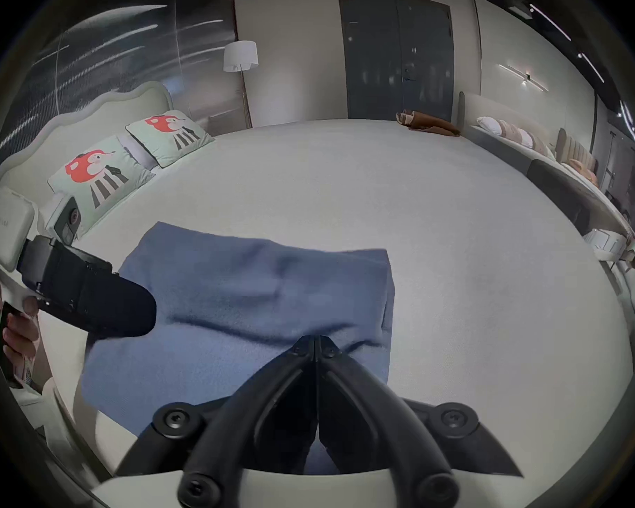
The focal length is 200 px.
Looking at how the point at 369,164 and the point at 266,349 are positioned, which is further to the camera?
the point at 369,164

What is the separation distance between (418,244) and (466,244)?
0.215 feet

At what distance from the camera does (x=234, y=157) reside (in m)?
0.53

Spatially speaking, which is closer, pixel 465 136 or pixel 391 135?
pixel 391 135

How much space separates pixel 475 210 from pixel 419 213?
0.11 metres

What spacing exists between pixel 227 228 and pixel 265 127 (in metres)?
1.11

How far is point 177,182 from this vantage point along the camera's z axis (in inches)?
18.02

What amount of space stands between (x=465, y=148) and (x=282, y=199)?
2.370 feet

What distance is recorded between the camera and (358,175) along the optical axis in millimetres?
329

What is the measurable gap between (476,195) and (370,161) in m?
0.23

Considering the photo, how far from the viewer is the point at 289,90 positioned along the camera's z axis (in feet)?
6.59

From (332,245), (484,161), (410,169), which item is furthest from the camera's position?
(484,161)

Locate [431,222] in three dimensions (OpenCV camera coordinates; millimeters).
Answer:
(143, -39, 220)

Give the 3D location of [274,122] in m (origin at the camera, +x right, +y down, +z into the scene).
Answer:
(-0.602, -1.819, 2.335)

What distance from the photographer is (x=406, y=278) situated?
16.7 centimetres

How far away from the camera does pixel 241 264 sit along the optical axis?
18.2 centimetres

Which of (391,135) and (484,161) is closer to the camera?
(484,161)

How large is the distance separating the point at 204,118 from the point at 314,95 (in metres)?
1.41

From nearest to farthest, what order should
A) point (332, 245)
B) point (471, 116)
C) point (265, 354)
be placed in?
point (265, 354) < point (332, 245) < point (471, 116)

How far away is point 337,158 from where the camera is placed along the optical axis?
1.350 feet

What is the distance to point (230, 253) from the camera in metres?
0.19

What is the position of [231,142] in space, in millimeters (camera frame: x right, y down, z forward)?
(-403, -518, 780)

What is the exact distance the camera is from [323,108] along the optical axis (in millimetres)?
2163
